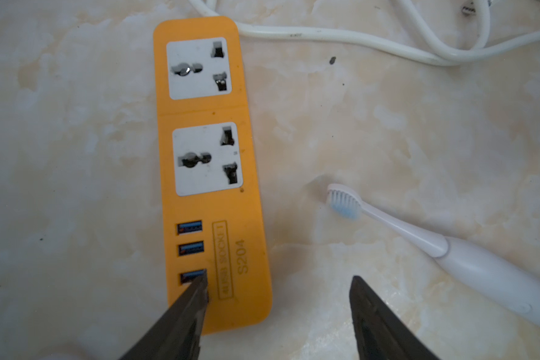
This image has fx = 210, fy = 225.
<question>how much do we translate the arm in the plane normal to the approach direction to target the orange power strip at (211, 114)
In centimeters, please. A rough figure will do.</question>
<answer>4 centimeters to the left and 6 centimeters up in the gripper's frame.</answer>
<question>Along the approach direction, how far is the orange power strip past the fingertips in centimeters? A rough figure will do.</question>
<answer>The orange power strip: 5 centimeters.</answer>
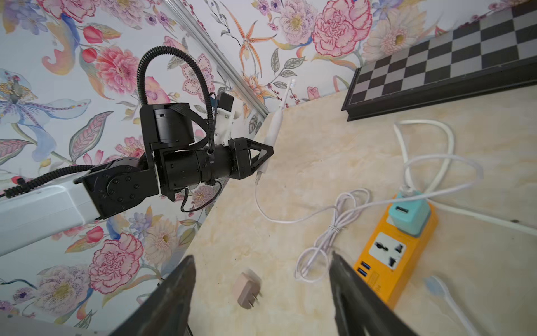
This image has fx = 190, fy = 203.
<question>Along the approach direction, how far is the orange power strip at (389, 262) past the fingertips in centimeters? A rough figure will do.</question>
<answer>The orange power strip at (389, 262): 10 centimeters.</answer>
